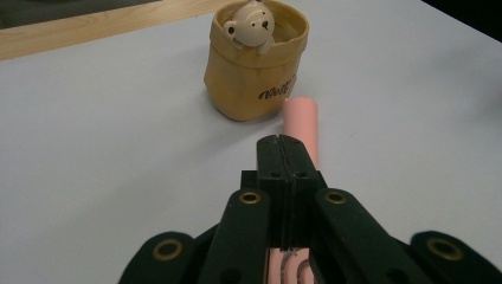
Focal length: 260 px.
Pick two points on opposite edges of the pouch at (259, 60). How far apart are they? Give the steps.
Real span ≈ 7.4 cm
Opposite edges: (208, 52), (297, 67)
Apparent span = √((297 - 208)² + (67 - 52)²) = 90 px
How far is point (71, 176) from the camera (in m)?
0.186
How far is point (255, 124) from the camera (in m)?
0.238
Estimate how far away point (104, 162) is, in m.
0.196
